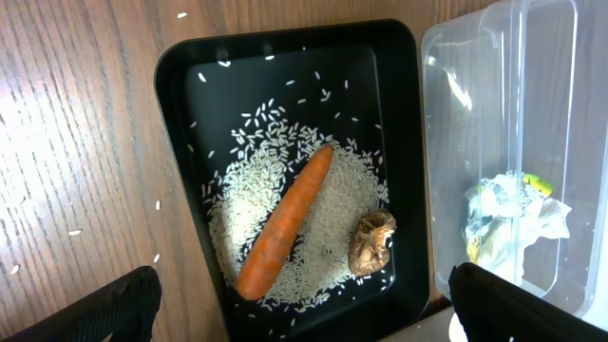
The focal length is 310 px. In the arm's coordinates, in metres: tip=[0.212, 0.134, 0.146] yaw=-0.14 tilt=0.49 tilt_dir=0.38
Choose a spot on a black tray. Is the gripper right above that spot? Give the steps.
Black tray: pixel (362, 52)
Spot straight below the gripper: (218, 176)
Offset right in the image ≈ 0.122 m
Offset up in the image ≈ 0.096 m
Image right, in the arm's axes = (cos(yaw), sin(yaw)) = (cos(-0.14), sin(-0.14)) = (0.990, -0.140)
Image up, in the arm's axes = (-sin(yaw), cos(yaw)) = (0.140, 0.990)
Move = offset right * image right + offset up * image up = 0.122 * (0.990, -0.140) + 0.096 * (0.140, 0.990) = (0.134, 0.078) m
Goal = tip + move = (0.212, 0.134) + (0.134, 0.078) = (0.346, 0.212) m
Length of the move = sqrt(0.134^2 + 0.078^2) = 0.155 m
Lined up (within 0.02 m)? 0.155 >= 0.02, so no
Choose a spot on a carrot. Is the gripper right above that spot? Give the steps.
Carrot: pixel (271, 250)
Spot straight below the gripper: (218, 176)
Offset right in the image ≈ 0.032 m
Offset up in the image ≈ -0.054 m
Image right, in the arm's axes = (cos(yaw), sin(yaw)) = (cos(-0.14), sin(-0.14)) = (0.990, -0.140)
Image up, in the arm's axes = (-sin(yaw), cos(yaw)) = (0.140, 0.990)
Move = offset right * image right + offset up * image up = 0.032 * (0.990, -0.140) + (-0.054) * (0.140, 0.990) = (0.024, -0.058) m
Goal = tip + move = (0.212, 0.134) + (0.024, -0.058) = (0.236, 0.076) m
Length of the move = sqrt(0.024^2 + (-0.058)^2) = 0.063 m
Lined up (within 0.02 m)? 0.063 >= 0.02, so no
